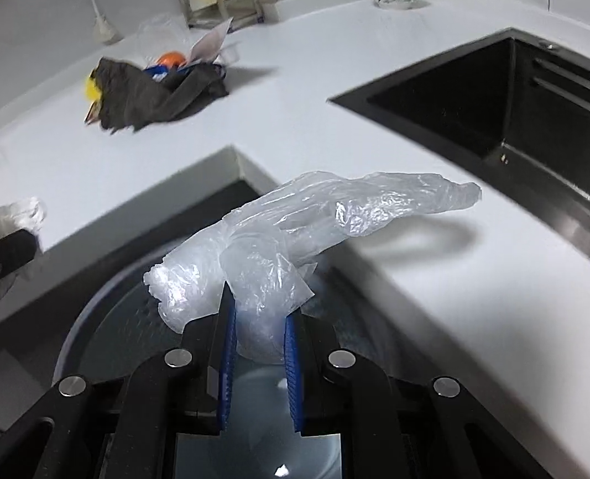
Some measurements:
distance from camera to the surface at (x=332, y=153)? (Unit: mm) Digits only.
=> 234
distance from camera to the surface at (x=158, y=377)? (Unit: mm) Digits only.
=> 70
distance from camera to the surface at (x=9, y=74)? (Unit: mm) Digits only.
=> 473
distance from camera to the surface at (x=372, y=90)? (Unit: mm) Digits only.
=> 290
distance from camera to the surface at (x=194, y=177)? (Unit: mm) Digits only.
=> 261
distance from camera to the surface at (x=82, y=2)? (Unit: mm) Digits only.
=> 485
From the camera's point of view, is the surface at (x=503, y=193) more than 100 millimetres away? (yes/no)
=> yes
